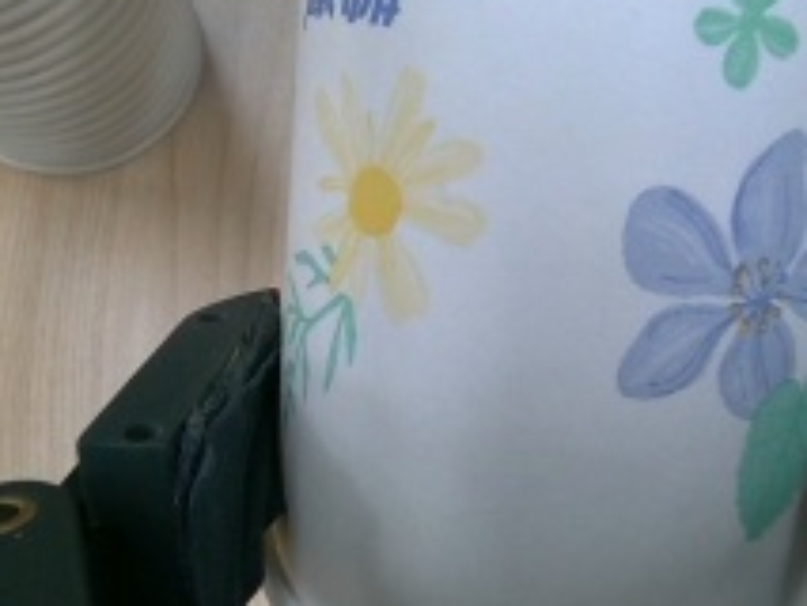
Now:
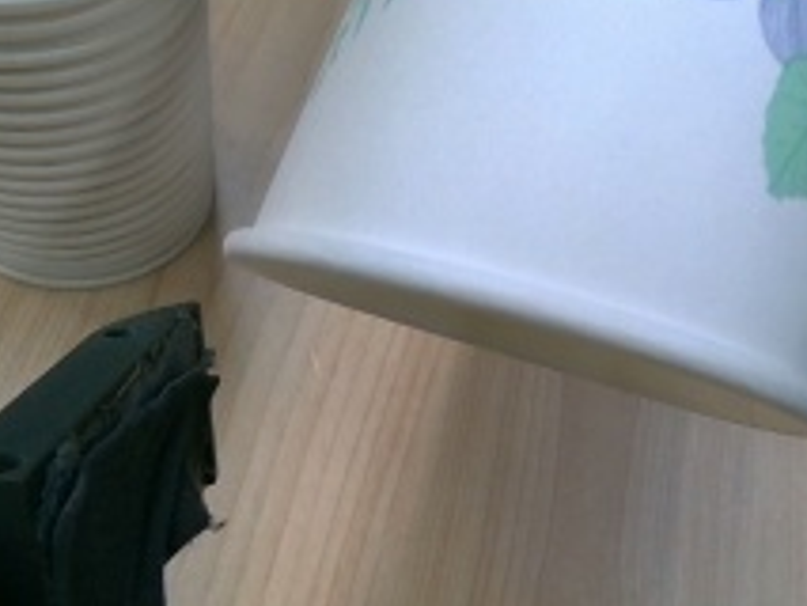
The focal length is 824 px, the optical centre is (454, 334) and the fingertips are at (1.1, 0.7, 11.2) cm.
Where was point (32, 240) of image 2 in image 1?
[46, 140]
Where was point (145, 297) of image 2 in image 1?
[164, 165]
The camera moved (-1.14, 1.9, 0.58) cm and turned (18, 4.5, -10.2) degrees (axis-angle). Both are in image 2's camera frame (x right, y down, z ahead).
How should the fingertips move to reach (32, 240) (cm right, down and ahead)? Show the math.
Same point in image 1: (46, 140)
Lens distortion: small
Corrected for the turn = (46, 140) rotated by (-18, -4.5, 10.2) degrees = (-2, 324)
Shift in y = 324 - 240 = 84 px
Pixels from centre = 324 - 334 = -10 px
Depth = (focal length * move down - pixels from centre * move ahead) / shift = (824 * 1.9 - (-10) * 0.58) / 84 = (1565.6 - (-5.8)) / 84 = 1571.4 / 84 = 18.7 cm
Right of the camera = (x - centre x) * depth / focal length = (32 - 454) * 18.7 / 824 = -9.6 cm
Down from the camera = (y - centre y) * depth / focal length = (240 - 334) * 18.7 / 824 = -2.1 cm
From the fingertips = (right, down, depth) - fingertips = (-9.6, -2.1, 18.7) - (1.1, 0.7, 11.2) = (-10.7, -2.8, 7.5) cm
Between the fingers? no
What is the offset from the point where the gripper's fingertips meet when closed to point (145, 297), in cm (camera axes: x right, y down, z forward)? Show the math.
Same point in image 1: (164, 165)
Lens distortion: small
Corrected for the turn = (164, 165) rotated by (-18, -4.5, 10.2) degrees = (109, 369)
Shift in y = 369 - 297 = 72 px
Pixels from centre = 369 - 334 = 35 px
Depth = (focal length * move down - pixels from centre * move ahead) / shift = (824 * 1.9 - 35 * 0.58) / 72 = (1565.6 - 20.3) / 72 = 1545.3 / 72 = 21.5 cm
Right of the camera = (x - centre x) * depth / focal length = (145 - 454) * 21.5 / 824 = -8.1 cm
Down from the camera = (y - centre y) * depth / focal length = (297 - 334) * 21.5 / 824 = -1.0 cm
From the fingertips = (right, down, depth) - fingertips = (-8.1, -1.0, 21.5) - (1.1, 0.7, 11.2) = (-9.2, -1.7, 10.3) cm
Between the fingers? no
